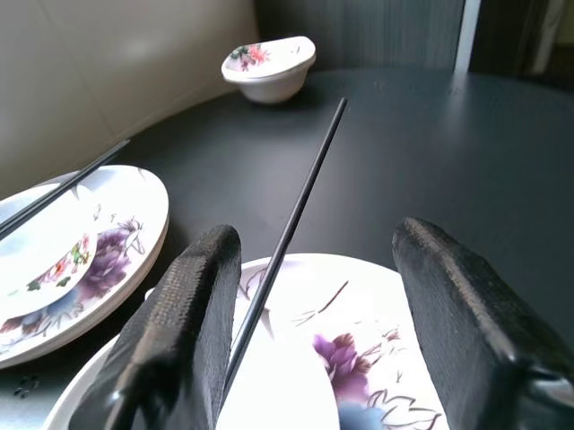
What's the length of the vector from the spot at pixel (166, 285) to the spot at pixel (569, 190) (centimetres)? Use a full sentence.
The Euclidean distance from the spot at pixel (166, 285) to the spot at pixel (569, 190) measures 32.9 cm.

Say the depth of the spot at pixel (569, 190). Report lengths in centimetres. Use a full sentence.
Along the camera's viewing axis, the spot at pixel (569, 190) is 28.4 cm out.

Assess if the spot at pixel (81, 221) is at a larger distance from the camera than the spot at pixel (166, 285). Yes or no?
yes

Of the spot at pixel (425, 299) and the spot at pixel (105, 338), which lies nearer to the camera? Use a full sentence.
Between the spot at pixel (425, 299) and the spot at pixel (105, 338), the one that comes first in depth is the spot at pixel (425, 299).

Find the depth of the spot at pixel (546, 183). Report lengths in centimetres. Use a full sentence.
The picture puts the spot at pixel (546, 183) at a depth of 29.5 cm.

Work out how far the spot at pixel (2, 296) is from the camera's viewpoint. Report lengths in centimetres. Use a full sentence.
In camera coordinates, the spot at pixel (2, 296) has a depth of 26.4 cm.

